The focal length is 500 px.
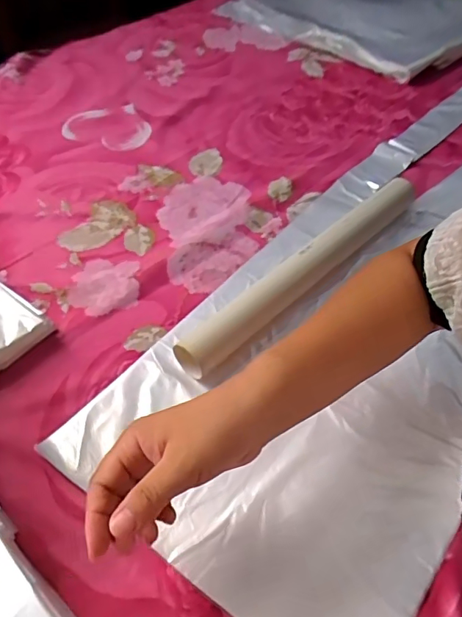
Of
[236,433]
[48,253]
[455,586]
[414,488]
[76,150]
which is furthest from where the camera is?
[76,150]

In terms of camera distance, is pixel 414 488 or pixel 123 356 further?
pixel 123 356

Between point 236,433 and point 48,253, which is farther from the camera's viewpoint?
point 48,253

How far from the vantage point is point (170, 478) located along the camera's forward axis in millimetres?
272

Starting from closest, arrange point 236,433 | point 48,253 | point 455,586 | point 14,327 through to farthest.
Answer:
point 236,433 → point 455,586 → point 14,327 → point 48,253

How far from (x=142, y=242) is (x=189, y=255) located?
5.9 centimetres

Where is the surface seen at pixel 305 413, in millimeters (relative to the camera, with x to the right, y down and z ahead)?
(52, 73, 344)

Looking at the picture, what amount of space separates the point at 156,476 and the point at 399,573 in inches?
8.30

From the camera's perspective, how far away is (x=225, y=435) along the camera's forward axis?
28.7 cm

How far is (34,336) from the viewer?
0.478 metres

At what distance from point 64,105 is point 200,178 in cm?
27.3

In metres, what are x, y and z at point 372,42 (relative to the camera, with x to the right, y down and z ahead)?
(0.248, -0.467, 0.887)

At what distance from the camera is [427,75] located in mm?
831

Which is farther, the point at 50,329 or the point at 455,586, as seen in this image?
the point at 50,329

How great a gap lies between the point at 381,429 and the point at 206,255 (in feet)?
0.881

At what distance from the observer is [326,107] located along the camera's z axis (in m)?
0.783

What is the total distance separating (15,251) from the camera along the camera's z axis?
22.40 inches

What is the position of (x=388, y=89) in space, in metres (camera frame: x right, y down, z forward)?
(0.254, -0.353, 0.812)

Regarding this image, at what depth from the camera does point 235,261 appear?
568 millimetres

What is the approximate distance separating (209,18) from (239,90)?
0.240m

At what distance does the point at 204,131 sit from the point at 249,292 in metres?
0.339

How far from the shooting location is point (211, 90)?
2.604ft

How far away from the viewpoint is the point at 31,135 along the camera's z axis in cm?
71.6
